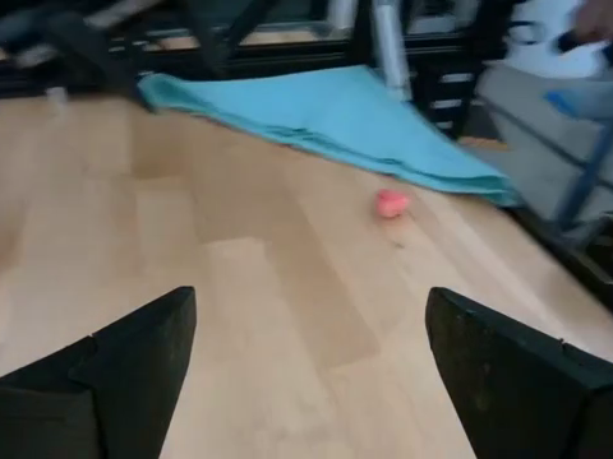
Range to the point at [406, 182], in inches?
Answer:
16.8 in
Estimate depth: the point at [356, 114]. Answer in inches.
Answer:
19.6 in
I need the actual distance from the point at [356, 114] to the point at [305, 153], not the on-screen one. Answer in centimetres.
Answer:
9.7 cm
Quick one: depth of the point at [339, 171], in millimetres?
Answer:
427 mm
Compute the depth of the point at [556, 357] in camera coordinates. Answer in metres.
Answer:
0.071 m
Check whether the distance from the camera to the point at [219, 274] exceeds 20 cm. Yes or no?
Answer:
yes
